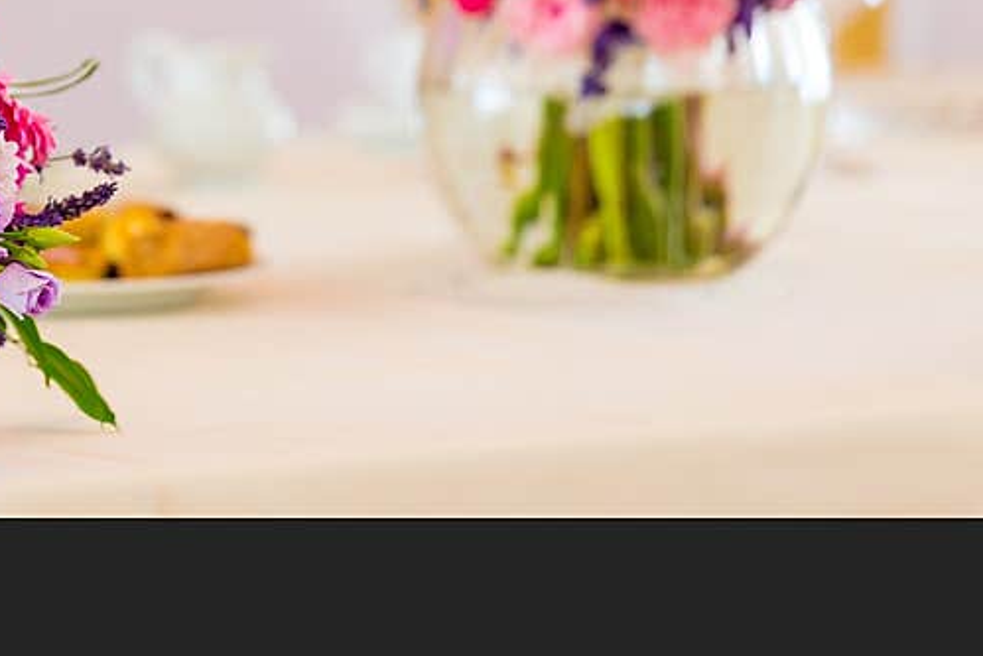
Question: Estimate the distance between the camera and the pastry on plate near 148,245. Report lengths in m. Just the number.
Answer: 2.18

Question: Okay, and how long is the round glass vase near 625,144? Report lengths in m. Just the number.
Answer: 0.19

